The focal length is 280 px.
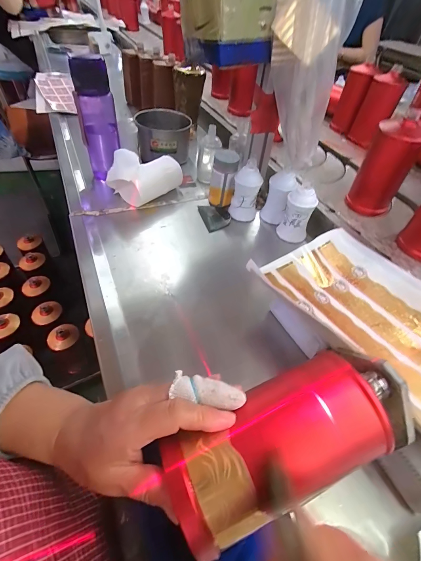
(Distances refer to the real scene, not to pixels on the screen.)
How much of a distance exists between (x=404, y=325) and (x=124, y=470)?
384 millimetres

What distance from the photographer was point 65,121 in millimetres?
896

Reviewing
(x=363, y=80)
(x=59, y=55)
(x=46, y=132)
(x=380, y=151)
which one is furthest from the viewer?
(x=59, y=55)

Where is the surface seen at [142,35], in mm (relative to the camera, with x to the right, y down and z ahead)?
(-365, -1325, 1521)

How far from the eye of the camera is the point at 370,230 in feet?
1.86

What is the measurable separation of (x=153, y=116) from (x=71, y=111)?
32.3 centimetres

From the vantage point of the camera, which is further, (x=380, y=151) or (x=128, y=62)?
(x=128, y=62)

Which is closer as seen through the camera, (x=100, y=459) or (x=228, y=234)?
(x=100, y=459)

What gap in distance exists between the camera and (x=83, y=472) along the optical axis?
0.22 meters

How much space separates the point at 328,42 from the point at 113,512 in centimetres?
60.9

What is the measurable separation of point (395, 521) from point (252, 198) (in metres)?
0.50

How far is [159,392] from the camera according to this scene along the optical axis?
22.2 cm

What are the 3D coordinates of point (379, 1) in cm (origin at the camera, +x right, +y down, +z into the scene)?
(80.7, -133.6, 133.2)

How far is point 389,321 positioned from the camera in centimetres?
39.3

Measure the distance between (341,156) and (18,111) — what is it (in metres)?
1.56

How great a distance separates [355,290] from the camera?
0.42 meters

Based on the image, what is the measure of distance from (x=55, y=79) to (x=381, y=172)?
39.18 inches

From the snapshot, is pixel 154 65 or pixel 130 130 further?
pixel 154 65

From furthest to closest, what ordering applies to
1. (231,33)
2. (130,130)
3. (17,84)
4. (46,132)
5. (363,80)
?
(17,84) → (46,132) → (363,80) → (130,130) → (231,33)

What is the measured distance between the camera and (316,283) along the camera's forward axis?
0.42 meters

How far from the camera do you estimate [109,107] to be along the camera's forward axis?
1.844 ft

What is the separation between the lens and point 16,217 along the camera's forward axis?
1.46 metres

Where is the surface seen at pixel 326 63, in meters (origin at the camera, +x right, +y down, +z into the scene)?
(0.162, -0.304, 0.391)
